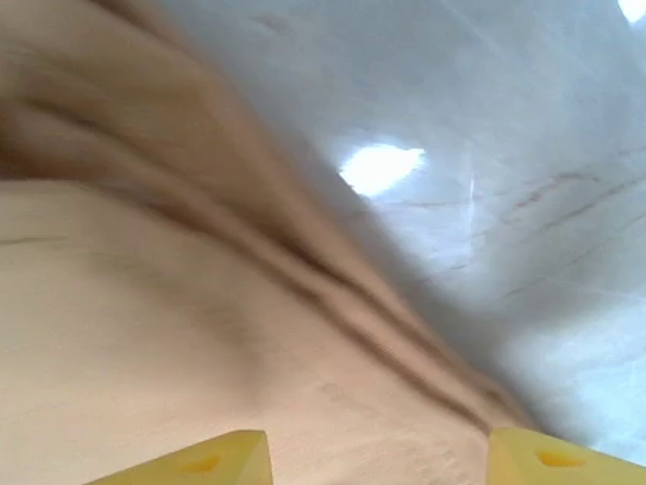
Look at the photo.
[request] Tell me the distance from the viewpoint to the spot at pixel <294, 104>. Report lengths in centimetres. No need to be exact.
[reply] Approx. 8 centimetres
[request] Depth to the spot at pixel <93, 282>, please. Report lengths in centimetres. No need to be exact.
[reply] Approx. 10 centimetres
[request] The spot at pixel <93, 282> from the spot at pixel <258, 215>, distance? Report lengths in centimetres. No need to be exact.
[reply] Approx. 3 centimetres
[request] Tell me the distance from the camera to the spot at pixel <236, 437>. Report lengths in centimetres. No need to be exact.
[reply] Approx. 9 centimetres
[request] Need the farther of the spot at pixel <466, 473> and the spot at pixel <141, 96> from the camera.
[reply] The spot at pixel <466, 473>
[request] Estimate depth: the spot at pixel <258, 215>. Report lengths in centimetres. No need to be exact.
[reply] Approx. 9 centimetres
